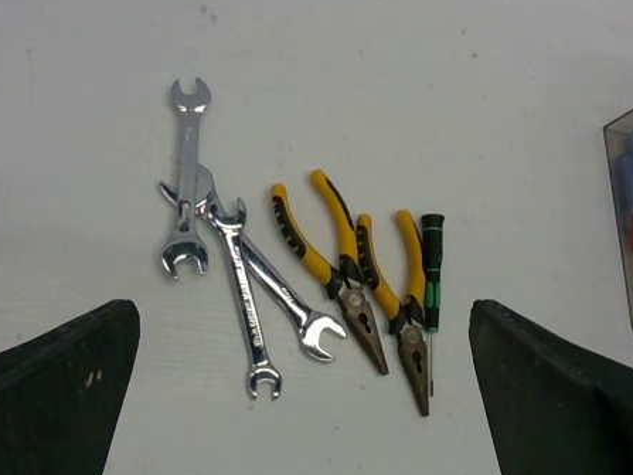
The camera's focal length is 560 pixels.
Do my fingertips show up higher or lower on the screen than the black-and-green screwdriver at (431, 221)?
Lower
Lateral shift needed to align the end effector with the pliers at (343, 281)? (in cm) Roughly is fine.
Right by 2 centimetres
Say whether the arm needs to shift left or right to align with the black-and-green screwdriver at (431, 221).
Right
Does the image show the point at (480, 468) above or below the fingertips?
Below
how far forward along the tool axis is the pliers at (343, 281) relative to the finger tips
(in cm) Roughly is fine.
~16 centimetres
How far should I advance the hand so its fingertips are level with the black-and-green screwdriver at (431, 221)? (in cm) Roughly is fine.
~23 centimetres
